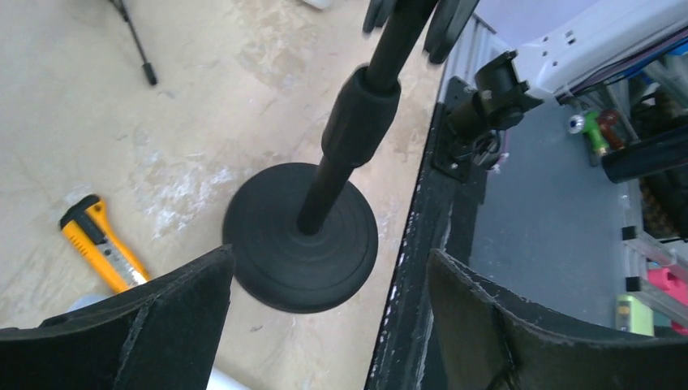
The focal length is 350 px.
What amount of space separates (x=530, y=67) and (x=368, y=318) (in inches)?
14.67

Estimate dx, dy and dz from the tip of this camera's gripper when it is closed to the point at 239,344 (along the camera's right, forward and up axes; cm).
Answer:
(-10.1, 19.7, -12.2)

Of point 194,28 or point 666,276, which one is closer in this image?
point 194,28

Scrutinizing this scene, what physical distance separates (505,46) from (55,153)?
78.7cm

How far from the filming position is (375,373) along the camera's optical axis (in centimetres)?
39.8

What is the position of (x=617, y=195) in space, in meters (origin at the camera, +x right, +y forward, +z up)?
(0.599, 0.770, 0.006)

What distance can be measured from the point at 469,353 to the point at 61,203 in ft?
1.197

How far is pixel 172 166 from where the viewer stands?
36.4 cm

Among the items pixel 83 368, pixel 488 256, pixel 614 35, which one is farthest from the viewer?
pixel 488 256

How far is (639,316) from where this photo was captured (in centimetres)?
62.3

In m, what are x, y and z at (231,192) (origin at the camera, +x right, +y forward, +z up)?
(-0.130, 0.386, 0.006)

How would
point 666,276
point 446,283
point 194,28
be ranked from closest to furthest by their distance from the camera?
point 446,283
point 194,28
point 666,276

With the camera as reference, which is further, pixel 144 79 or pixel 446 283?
pixel 144 79

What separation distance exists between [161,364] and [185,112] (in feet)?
1.172

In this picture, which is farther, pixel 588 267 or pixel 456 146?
pixel 588 267

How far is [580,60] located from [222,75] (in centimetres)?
42.3

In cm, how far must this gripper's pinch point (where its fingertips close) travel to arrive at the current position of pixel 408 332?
32.8

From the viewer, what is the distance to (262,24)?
1.547ft

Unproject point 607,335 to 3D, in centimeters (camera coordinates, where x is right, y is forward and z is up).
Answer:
(4.8, 6.4, -2.5)

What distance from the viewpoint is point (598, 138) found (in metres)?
0.745

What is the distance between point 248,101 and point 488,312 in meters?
0.405

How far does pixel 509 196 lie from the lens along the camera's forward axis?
1.956ft

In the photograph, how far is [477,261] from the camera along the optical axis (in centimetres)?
51.5

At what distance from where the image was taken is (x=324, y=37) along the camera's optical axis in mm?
516

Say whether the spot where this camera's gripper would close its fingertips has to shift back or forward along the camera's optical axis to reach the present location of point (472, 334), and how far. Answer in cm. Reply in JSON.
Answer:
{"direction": "back", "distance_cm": 5.5}

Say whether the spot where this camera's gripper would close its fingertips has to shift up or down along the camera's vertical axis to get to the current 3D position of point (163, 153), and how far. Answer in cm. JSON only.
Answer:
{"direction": "up", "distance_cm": 7.0}

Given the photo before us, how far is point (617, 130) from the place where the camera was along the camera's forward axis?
83.3 cm
